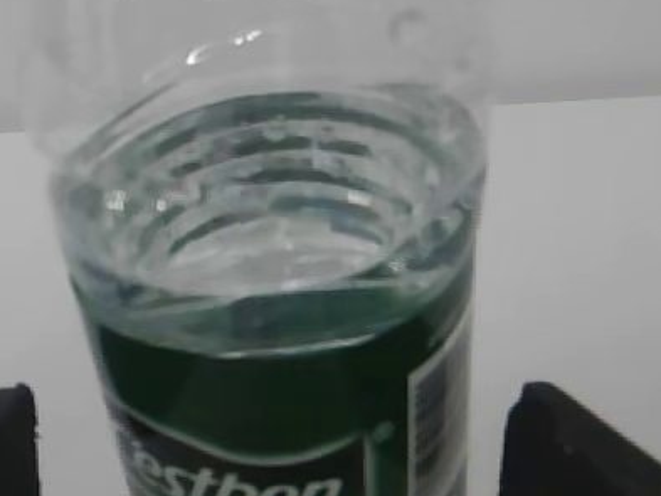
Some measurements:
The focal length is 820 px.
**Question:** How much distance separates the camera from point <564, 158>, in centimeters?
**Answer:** 30.2 cm

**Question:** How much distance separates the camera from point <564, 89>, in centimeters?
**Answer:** 36.6 cm

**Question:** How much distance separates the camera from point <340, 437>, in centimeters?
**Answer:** 10.4 cm

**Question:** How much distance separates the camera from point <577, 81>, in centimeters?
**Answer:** 36.3 cm

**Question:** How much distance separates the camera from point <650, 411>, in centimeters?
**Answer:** 19.8 cm

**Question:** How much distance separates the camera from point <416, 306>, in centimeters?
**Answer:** 10.1 cm

